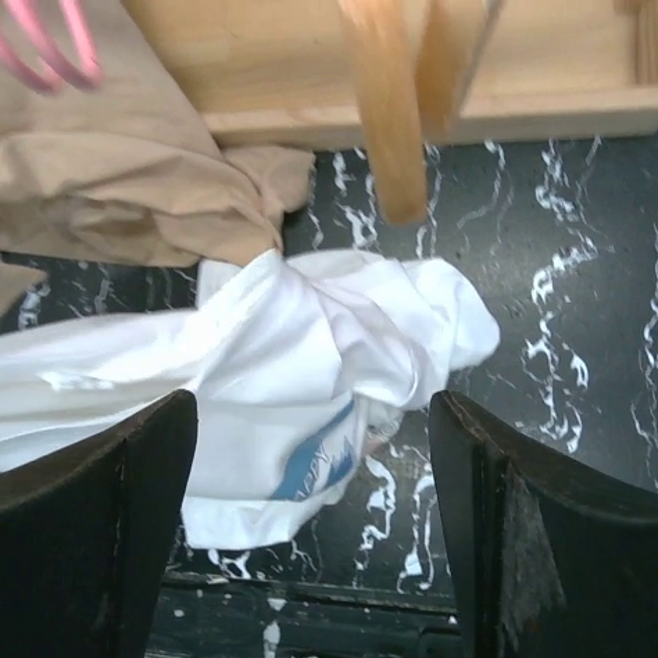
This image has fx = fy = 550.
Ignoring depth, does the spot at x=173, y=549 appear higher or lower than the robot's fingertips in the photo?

lower

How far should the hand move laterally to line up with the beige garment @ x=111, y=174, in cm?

15.8 centimeters to the left

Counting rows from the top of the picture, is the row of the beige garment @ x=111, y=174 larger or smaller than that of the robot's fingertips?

smaller

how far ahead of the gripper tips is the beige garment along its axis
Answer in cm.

about 26.9 centimeters

